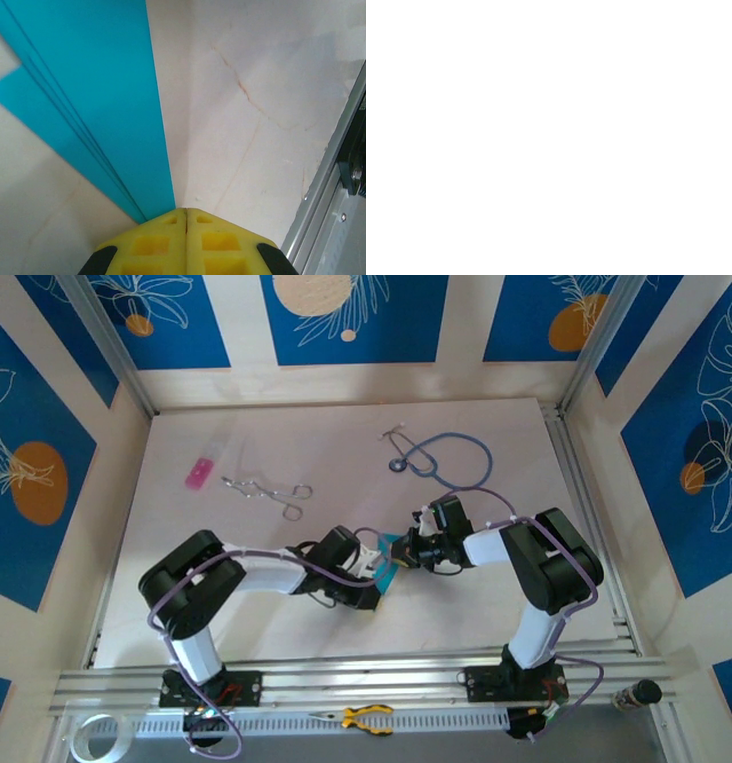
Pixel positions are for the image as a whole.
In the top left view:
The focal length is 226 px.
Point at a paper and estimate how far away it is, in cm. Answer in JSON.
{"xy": [98, 86], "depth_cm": 6.9}
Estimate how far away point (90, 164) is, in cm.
6.9
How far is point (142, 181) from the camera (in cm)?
8.3
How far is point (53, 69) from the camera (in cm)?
6.0
